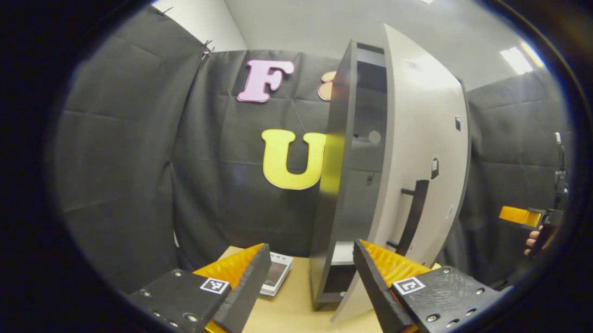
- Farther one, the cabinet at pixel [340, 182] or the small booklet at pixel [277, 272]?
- the small booklet
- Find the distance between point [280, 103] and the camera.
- 34.2 in
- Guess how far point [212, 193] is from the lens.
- 32.1 in
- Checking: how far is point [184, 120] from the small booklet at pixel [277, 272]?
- 38.1 in
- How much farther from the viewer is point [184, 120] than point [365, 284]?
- 28.2 in
